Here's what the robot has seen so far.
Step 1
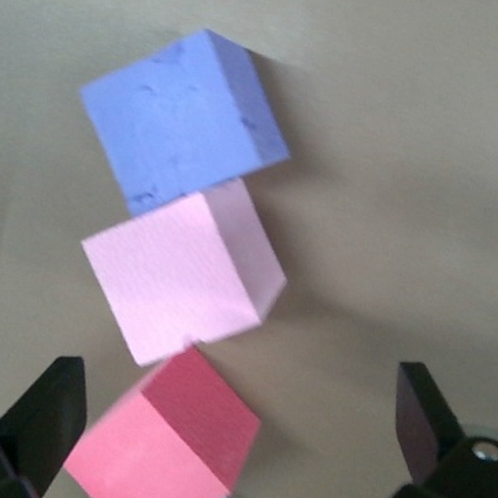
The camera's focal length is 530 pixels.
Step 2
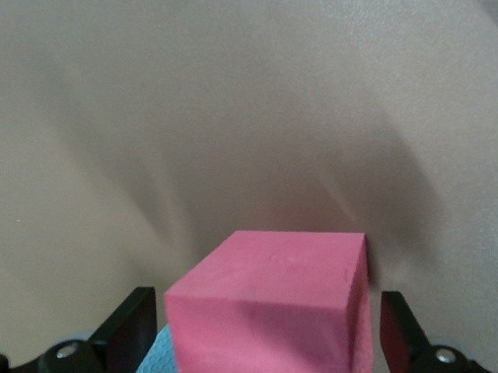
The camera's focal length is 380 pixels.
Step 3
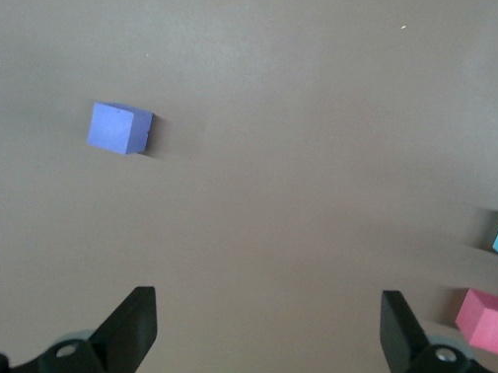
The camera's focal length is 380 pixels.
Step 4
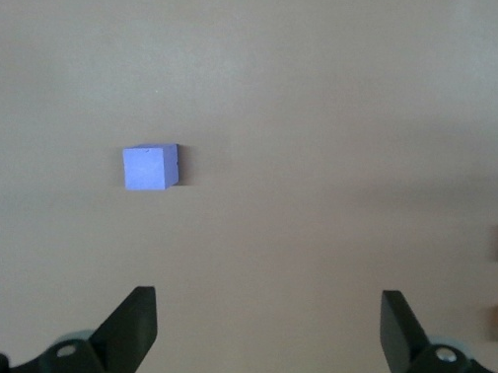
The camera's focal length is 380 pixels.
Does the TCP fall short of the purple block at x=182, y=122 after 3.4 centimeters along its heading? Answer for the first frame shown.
Yes
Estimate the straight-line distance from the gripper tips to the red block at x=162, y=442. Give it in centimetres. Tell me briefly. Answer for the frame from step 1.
9.7 centimeters.
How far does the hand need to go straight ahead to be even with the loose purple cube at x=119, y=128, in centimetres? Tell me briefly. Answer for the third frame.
36.7 centimeters in the pointing direction.
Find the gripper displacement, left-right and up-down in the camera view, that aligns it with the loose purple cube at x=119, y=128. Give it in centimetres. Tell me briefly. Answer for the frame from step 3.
Move the gripper 22.8 centimeters left and 8.1 centimeters up.
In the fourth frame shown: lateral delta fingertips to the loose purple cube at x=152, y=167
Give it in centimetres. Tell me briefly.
18.9 centimeters left, roughly.
